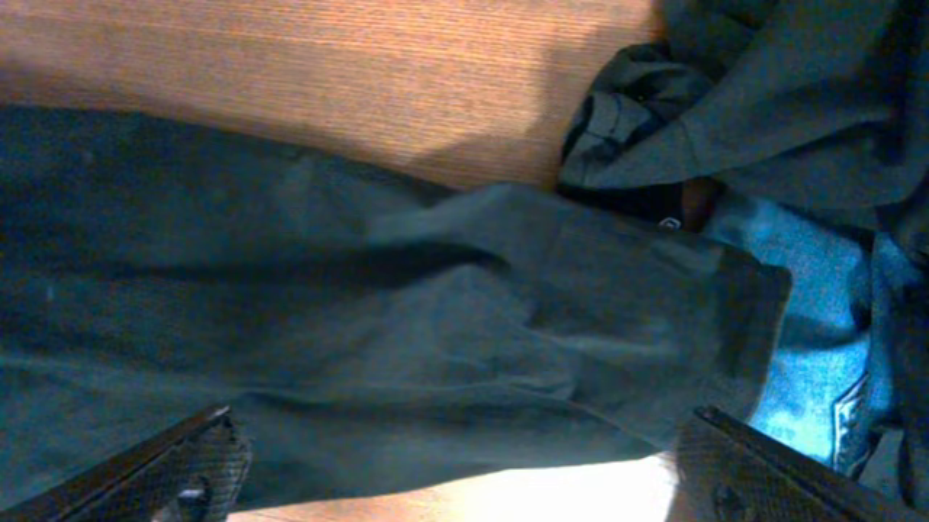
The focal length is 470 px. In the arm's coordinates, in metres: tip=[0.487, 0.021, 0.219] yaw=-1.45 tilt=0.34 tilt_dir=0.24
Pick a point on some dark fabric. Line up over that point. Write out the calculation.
Dark fabric: at (437, 335)
Spot straight below the gripper: (475, 285)
Offset right in the image ≈ -0.025 m
Offset up in the image ≈ -0.036 m
Image right, in the arm's axes = (cos(yaw), sin(yaw)) = (cos(-1.45), sin(-1.45)) = (0.121, -0.993)
Image up, in the arm's axes = (-sin(yaw), cos(yaw)) = (0.993, 0.121)
Move = offset right × image right + offset up × image up = -0.025 × (0.121, -0.993) + (-0.036) × (0.993, 0.121) = (-0.039, 0.020) m
Target = tip + move = (0.487, 0.021) + (-0.039, 0.020) = (0.448, 0.041) m
Distance to move = √((-0.039)² + 0.020²) = 0.044 m
Lined up before the move (within 0.02 m)? 0.044 ≥ 0.02, so no
